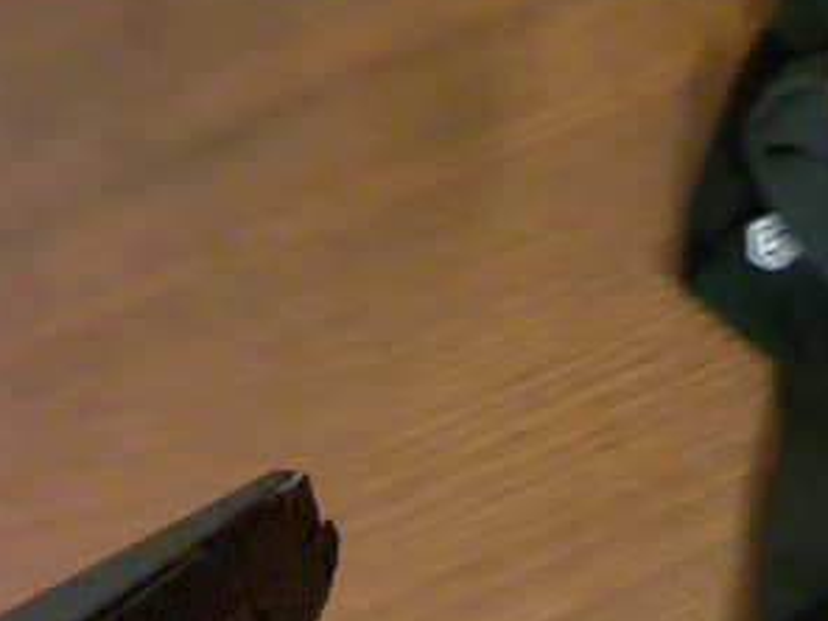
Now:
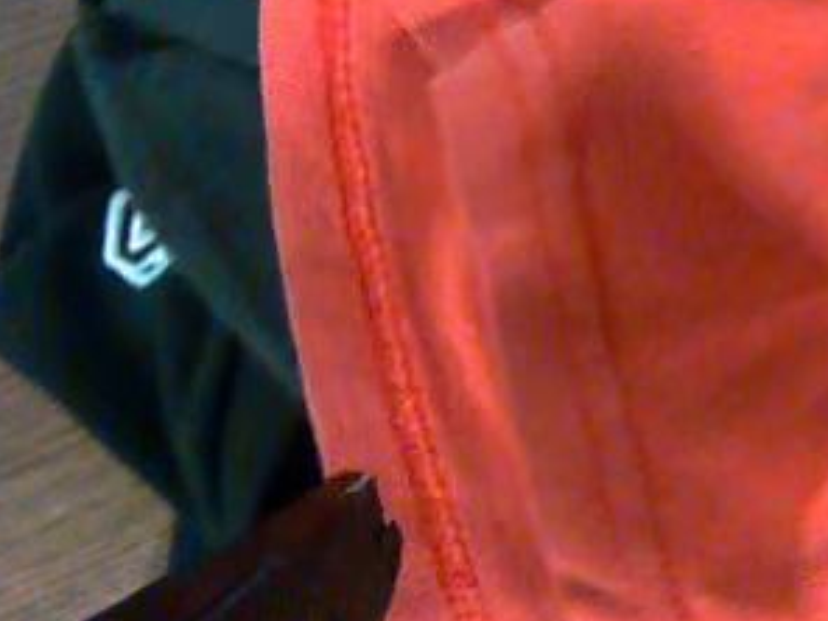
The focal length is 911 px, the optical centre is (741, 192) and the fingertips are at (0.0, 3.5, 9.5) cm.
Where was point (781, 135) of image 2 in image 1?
out of view
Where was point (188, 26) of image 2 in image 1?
[805, 143]
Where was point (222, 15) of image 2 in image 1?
[822, 137]
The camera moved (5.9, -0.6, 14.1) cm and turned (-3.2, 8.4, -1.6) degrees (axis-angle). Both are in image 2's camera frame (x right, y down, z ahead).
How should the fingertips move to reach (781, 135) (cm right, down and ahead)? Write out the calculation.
Match in image 1: out of view, so can't triangulate
Estimated depth ~ 13.3 cm
Right of the camera = (x - centre x) * depth / focal length = (781 - 741) * 13.3 / 911 = 0.6 cm
Down from the camera = (y - centre y) * depth / focal length = (135 - 192) * 13.3 / 911 = -0.8 cm
From the fingertips = (right, down, depth) - fingertips = (0.6, -0.8, 13.3) - (0.0, 3.5, 9.5) = (0.6, -4.3, 3.8) cm
Is that point where the fingertips would close? no
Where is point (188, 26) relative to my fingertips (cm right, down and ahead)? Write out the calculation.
Match in image 1: (805, 143)
Lens distortion: small
Corrected for the turn = (805, 143) rotated by (3.2, -8.4, 1.6) degrees = (673, 92)
Disparity in x = 673 - 188 = 485 px
Pixels from centre = 673 - 741 = -68 px
Depth = (focal length * move right - pixels from centre * move ahead) / disparity = (911 * 5.9 - (-68) * 14.1) / 485 = (5374.9 - (-958.8)) / 485 = 6333.7 / 485 = 13.1 cm
Right of the camera = (x - centre x) * depth / focal length = (188 - 741) * 13.1 / 911 = -8.0 cm
Down from the camera = (y - centre y) * depth / focal length = (26 - 192) * 13.1 / 911 = -2.4 cm
From the fingertips = (right, down, depth) - fingertips = (-8.0, -2.4, 13.1) - (0.0, 3.5, 9.5) = (-8.0, -5.9, 3.6) cm
Is that point where the fingertips would close? no
